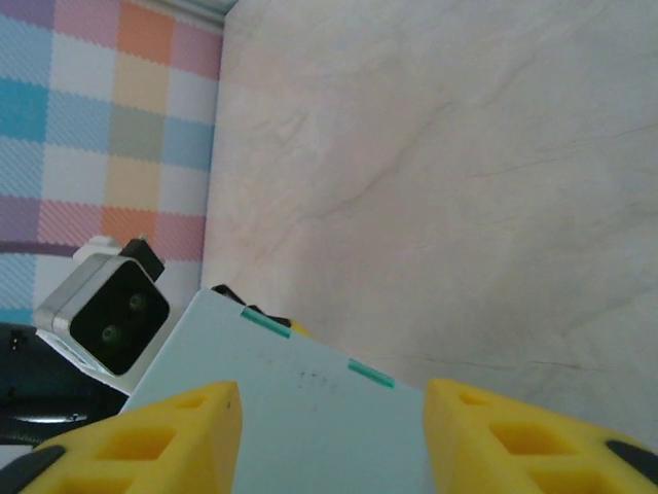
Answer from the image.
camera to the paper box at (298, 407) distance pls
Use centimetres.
13.9 cm from the camera.

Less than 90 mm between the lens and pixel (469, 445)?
Yes

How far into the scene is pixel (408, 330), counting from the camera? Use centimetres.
I'd say 30.3 cm.

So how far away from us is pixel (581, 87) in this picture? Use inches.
It's about 8.3 in away.

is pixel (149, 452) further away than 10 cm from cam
No

